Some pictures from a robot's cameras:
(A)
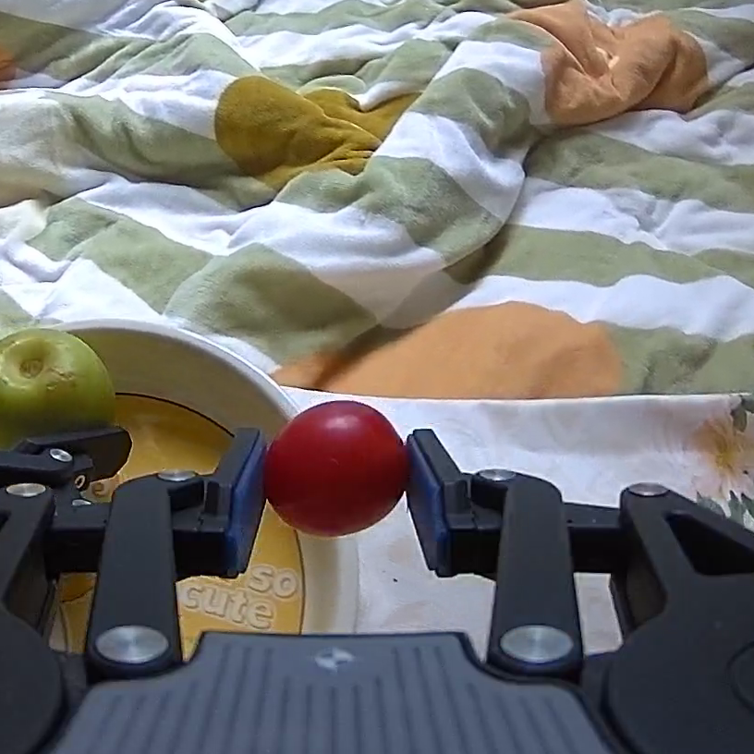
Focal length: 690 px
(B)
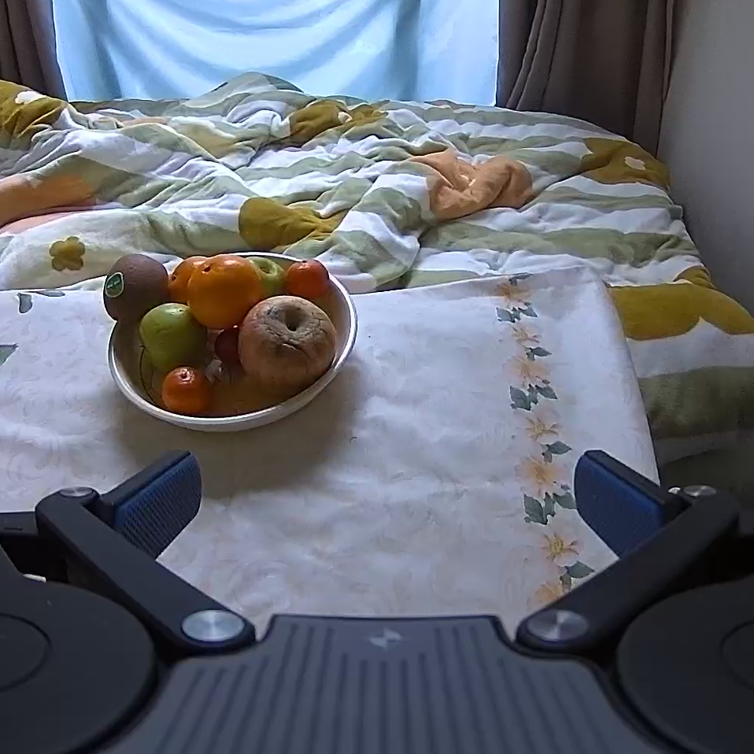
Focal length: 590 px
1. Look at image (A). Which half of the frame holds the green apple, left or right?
Left
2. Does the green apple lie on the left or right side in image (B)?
Left
